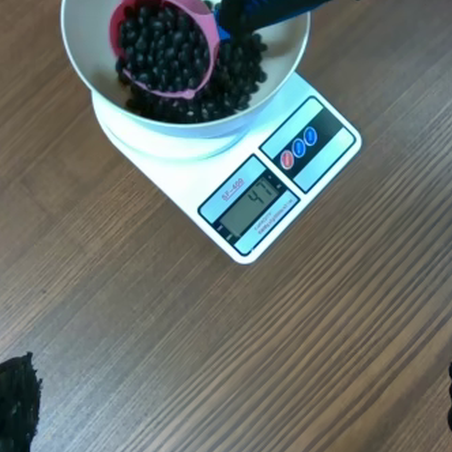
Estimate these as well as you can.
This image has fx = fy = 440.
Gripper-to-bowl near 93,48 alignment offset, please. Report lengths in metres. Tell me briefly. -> 0.118 metres left and 0.048 metres up, then it's aligned.
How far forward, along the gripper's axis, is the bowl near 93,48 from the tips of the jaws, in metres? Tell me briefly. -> Around 0.279 metres forward.
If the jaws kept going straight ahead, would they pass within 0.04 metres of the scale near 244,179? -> no
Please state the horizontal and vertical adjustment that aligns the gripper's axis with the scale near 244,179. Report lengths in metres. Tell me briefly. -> It's 0.007 metres left and 0.051 metres down.
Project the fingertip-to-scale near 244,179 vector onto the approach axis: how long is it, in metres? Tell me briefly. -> Approximately 0.271 metres.
